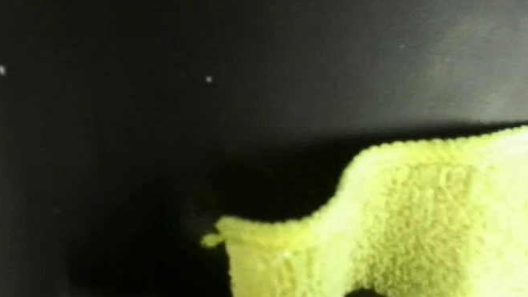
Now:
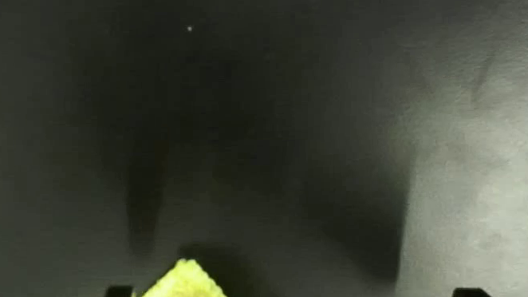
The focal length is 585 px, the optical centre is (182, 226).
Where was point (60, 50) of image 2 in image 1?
out of view
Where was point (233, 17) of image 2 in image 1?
out of view
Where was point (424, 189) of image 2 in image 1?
out of view
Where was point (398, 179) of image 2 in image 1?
out of view
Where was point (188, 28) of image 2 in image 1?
out of view
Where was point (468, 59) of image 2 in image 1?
out of view
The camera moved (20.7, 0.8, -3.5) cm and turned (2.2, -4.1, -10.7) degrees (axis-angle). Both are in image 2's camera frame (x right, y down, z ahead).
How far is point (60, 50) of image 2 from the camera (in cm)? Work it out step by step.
In image 1: out of view, so can't triangulate
Depth ≈ 16.2 cm
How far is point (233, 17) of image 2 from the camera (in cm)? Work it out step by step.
In image 1: out of view, so can't triangulate
Depth ≈ 15.8 cm
